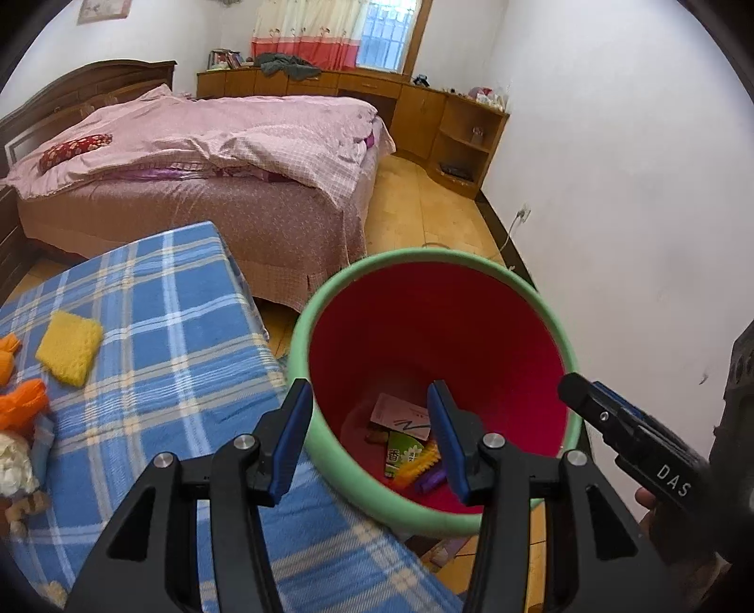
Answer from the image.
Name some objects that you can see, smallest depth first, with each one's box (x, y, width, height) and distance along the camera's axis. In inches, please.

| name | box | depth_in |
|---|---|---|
| green and red bucket | [288, 248, 294, 289] | 12.3 |
| yellow brush | [393, 440, 48, 49] | 12.7 |
| green packet | [384, 431, 40, 47] | 14.3 |
| pink blanket | [5, 85, 372, 124] | 25.2 |
| wooden cabinet | [224, 69, 33, 28] | 82.0 |
| wooden cabinet | [254, 71, 34, 25] | 83.6 |
| wooden cabinet | [287, 81, 50, 15] | 85.0 |
| wooden cabinet | [390, 85, 55, 75] | 87.9 |

